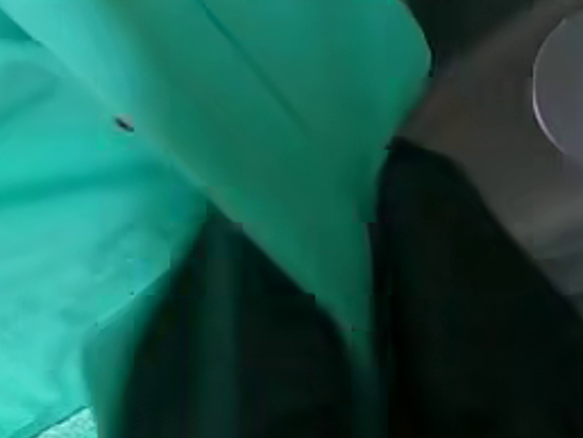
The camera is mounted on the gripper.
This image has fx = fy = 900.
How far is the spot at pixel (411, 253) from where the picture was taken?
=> Roughly 0.07 metres from the viewpoint.
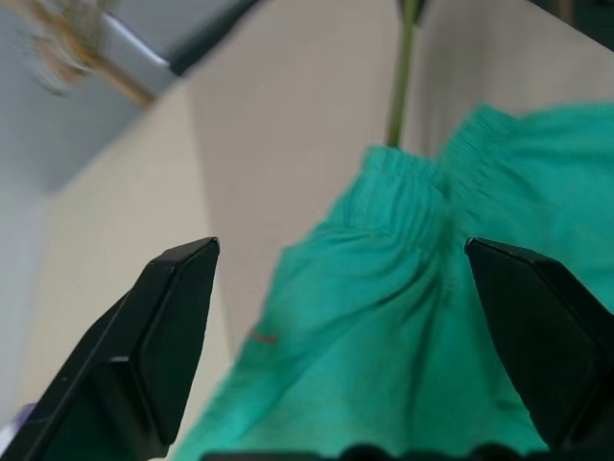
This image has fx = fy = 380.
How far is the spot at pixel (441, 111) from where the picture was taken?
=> Roughly 0.28 metres from the viewpoint.
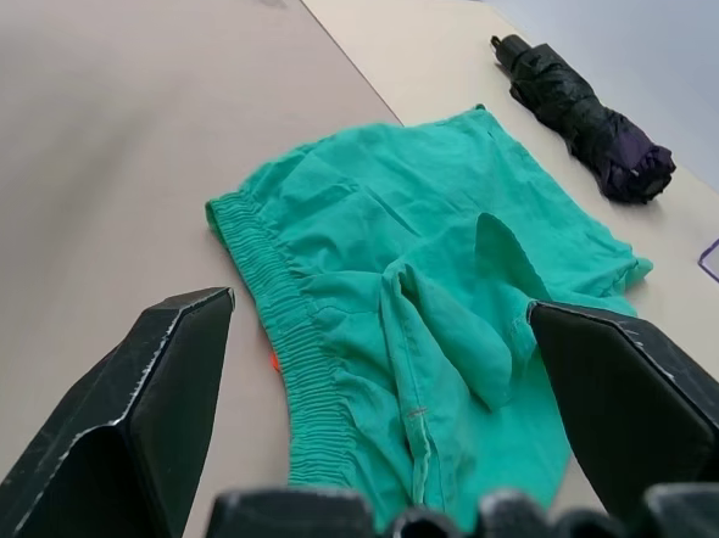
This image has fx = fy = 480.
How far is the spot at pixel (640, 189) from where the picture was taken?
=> Roughly 0.49 metres from the viewpoint.
